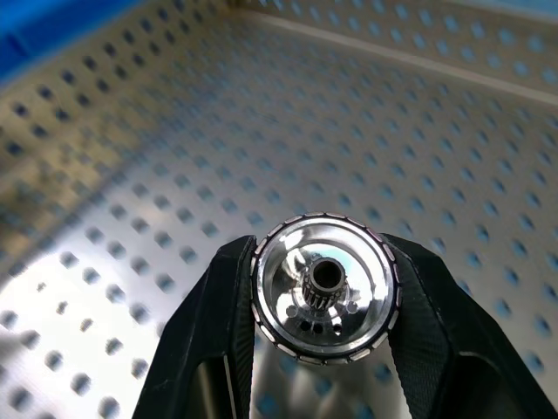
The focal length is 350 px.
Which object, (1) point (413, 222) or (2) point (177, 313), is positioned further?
(1) point (413, 222)

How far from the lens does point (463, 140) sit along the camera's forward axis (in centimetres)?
18.0

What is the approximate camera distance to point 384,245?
85 millimetres

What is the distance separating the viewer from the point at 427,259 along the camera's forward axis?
7.9 cm

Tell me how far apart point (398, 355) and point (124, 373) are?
0.10m

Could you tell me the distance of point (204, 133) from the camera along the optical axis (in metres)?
0.19

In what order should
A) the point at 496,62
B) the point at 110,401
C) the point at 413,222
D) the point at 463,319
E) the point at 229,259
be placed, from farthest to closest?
1. the point at 496,62
2. the point at 413,222
3. the point at 110,401
4. the point at 229,259
5. the point at 463,319

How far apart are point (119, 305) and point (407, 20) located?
0.23 meters

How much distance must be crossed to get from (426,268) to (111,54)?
0.21m

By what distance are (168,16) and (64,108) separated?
3.65 inches

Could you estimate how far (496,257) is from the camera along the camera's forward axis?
0.14m

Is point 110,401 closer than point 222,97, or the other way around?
point 110,401

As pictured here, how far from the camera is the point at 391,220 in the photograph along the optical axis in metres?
0.16

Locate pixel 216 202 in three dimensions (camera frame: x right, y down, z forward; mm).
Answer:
(-29, -4, 168)

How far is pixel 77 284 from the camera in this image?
14.8 cm

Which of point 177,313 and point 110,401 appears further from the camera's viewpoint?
point 110,401

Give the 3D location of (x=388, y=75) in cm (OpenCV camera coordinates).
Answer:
(7.0, -8.4, 21.2)

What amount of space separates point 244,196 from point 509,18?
0.565ft

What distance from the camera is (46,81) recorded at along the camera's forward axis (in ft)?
0.59

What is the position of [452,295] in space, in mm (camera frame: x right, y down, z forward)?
(35, 17, 67)

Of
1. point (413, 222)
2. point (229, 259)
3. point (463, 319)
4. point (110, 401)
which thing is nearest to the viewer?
point (463, 319)

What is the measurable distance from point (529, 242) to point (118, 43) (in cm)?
24.3

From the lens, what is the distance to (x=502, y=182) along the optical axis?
16.5 centimetres
